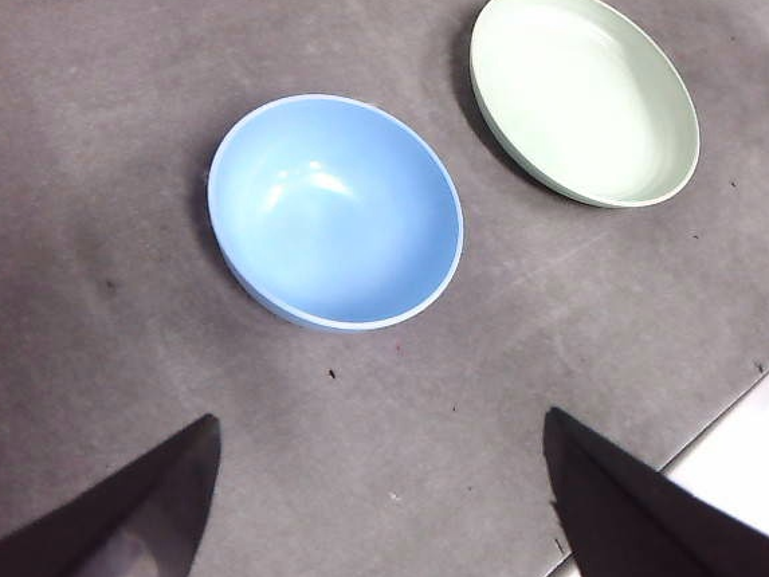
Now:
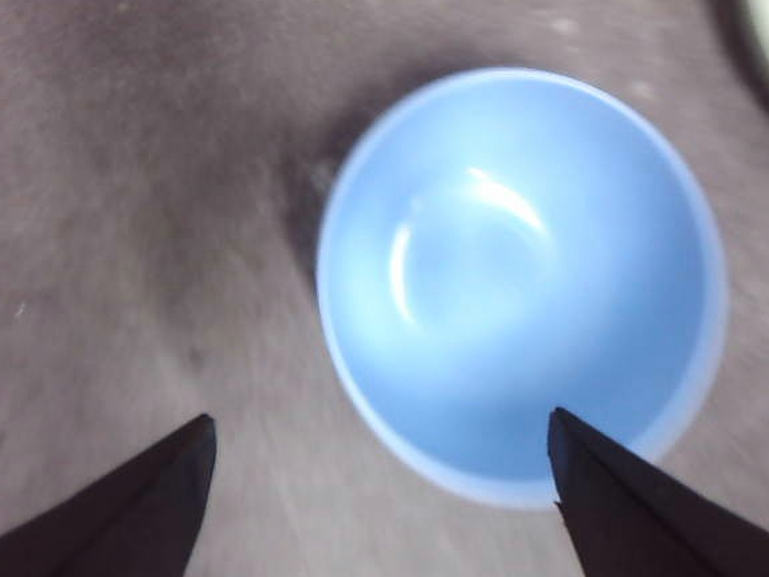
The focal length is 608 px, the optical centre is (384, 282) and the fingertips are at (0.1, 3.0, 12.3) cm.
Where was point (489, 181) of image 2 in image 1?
[324, 171]
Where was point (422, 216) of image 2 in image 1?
[279, 188]
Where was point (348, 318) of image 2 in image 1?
[231, 236]
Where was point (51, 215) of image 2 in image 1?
[9, 187]
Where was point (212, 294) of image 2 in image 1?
[126, 245]
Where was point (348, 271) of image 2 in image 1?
[228, 209]
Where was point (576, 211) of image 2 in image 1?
[379, 191]
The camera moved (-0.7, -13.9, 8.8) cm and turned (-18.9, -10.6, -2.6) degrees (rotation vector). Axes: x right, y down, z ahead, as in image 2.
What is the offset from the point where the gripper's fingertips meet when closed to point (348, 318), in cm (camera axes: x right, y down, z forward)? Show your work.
Same point in image 1: (231, 236)
Lens distortion: small
Without the rotation = (231, 236) rotated by (18.9, 10.6, 2.6) degrees = (347, 20)
Shift in y = 20 − 318 = -298 px
Pixels from centre = 20 − 282 = -262 px
Depth = (focal length × move down − pixels from centre × move ahead) / shift = (608 × (-13.9) − (-262) × 8.8) / (-298) = (-8451.2 − (-2305.6)) / (-298) = -6145.6 / (-298) = 20.6 cm
Right of the camera = (x − centre x) × depth / focal length = (348 − 384) × 20.6 / 608 = -1.2 cm
Down from the camera = (y − centre y) × depth / focal length = (318 − 282) × 20.6 / 608 = 1.2 cm
From the fingertips = (right, down, depth) − fingertips = (-1.2, 1.2, 20.6) − (0.1, 3.0, 12.3) = (-1.3, -1.8, 8.3) cm
Between the fingers? no
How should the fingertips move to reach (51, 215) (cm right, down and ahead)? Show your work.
Same point in image 1: (9, 187)
Lens distortion: small
Without the rotation = (9, 187) rotated by (18.9, 10.6, 2.6) degrees = (128, -34)
Shift in y = -34 − 215 = -249 px
Pixels from centre = -34 − 282 = -316 px
Depth = (focal length × move down − pixels from centre × move ahead) / shift = (608 × (-13.9) − (-316) × 8.8) / (-249) = (-8451.2 − (-2780.8)) / (-249) = -5670.4 / (-249) = 22.8 cm
Right of the camera = (x − centre x) × depth / focal length = (51 − 384) × 22.8 / 608 = -12.5 cm
Down from the camera = (y − centre y) × depth / focal length = (215 − 282) × 22.8 / 608 = -2.5 cm
From the fingertips = (right, down, depth) − fingertips = (-12.5, -2.5, 22.8) − (0.1, 3.0, 12.3) = (-12.6, -5.5, 10.5) cm
Between the fingers? no
